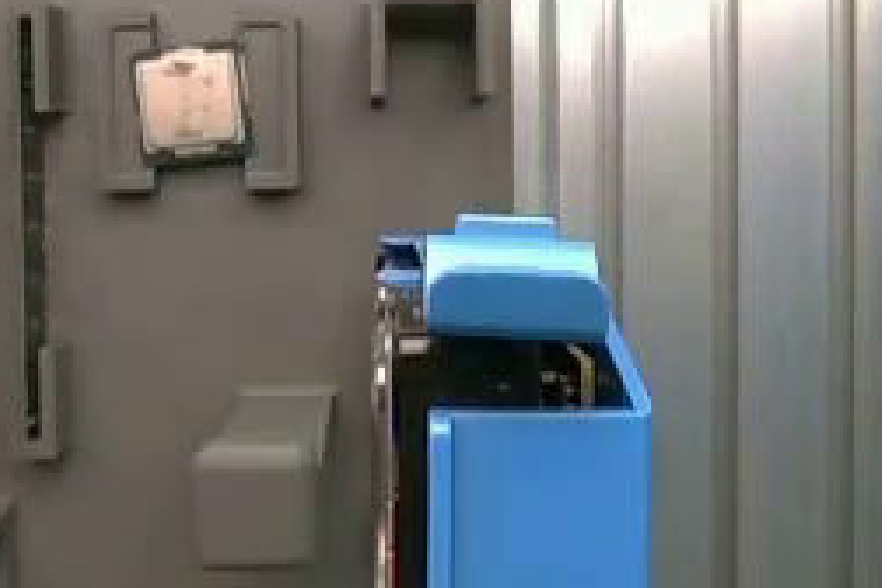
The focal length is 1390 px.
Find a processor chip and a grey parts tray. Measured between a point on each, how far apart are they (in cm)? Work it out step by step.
Processor chip: at (194, 99), depth ≈ 44.8 cm
Grey parts tray: at (155, 162), depth ≈ 45.1 cm
Offset in the image plane ≈ 2.4 cm
Depth offset = 45.1 - 44.8 = 0.3 cm
Straight-line distance = √(offset in the image plane² + depth offset²) = √(2.4² + 0.3²) = 2.4 cm
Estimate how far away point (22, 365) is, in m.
0.441
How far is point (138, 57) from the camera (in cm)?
45.0
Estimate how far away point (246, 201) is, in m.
0.461
